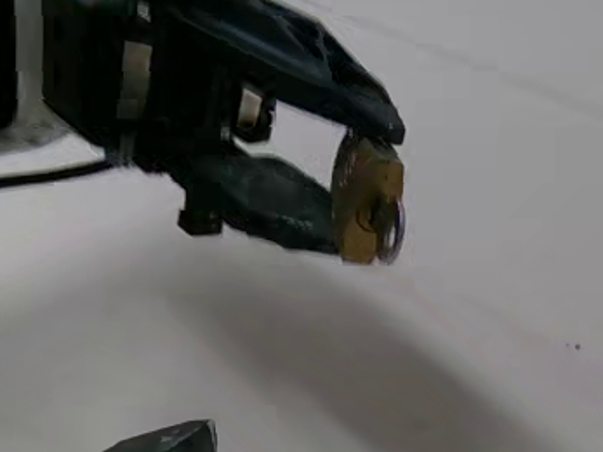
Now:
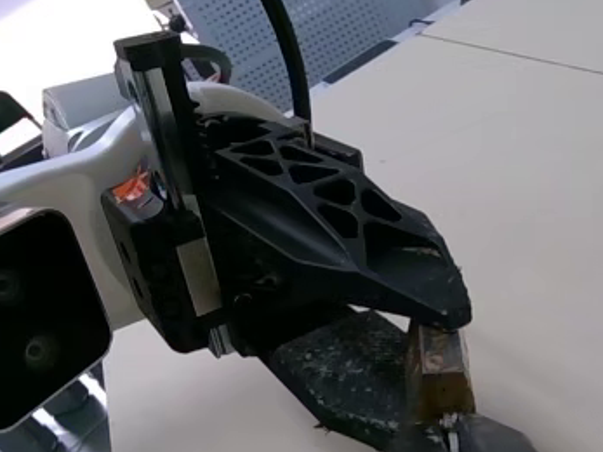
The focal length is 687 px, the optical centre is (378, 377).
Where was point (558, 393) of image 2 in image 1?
[379, 289]
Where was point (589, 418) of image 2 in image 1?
[404, 308]
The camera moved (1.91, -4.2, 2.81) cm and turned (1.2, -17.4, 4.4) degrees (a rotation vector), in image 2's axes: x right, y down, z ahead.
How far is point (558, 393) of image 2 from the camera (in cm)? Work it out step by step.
Same point in image 1: (379, 289)
Lens distortion: small
With the camera's turn undone = (379, 289) rotated by (-1.2, 17.4, -4.4) degrees = (587, 292)
Shift in y = 292 − 393 = -101 px
Pixels from centre = 292 − 377 = -85 px
Depth = (focal length × move down − pixels from centre × move ahead) / shift = (687 × (-4.2) − (-85) × 2.81) / (-101) = (-2885.4 − (-238.85)) / (-101) = -2646.55 / (-101) = 26.2 cm
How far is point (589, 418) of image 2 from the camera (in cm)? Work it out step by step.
Same point in image 1: (404, 308)
Lens distortion: small
With the camera's turn undone = (404, 308) rotated by (-1.2, 17.4, -4.4) degrees = (616, 309)
Shift in y = 309 − 418 = -109 px
Pixels from centre = 309 − 377 = -68 px
Depth = (focal length × move down − pixels from centre × move ahead) / shift = (687 × (-4.2) − (-68) × 2.81) / (-109) = (-2885.4 − (-191.08)) / (-109) = -2694.32 / (-109) = 24.7 cm
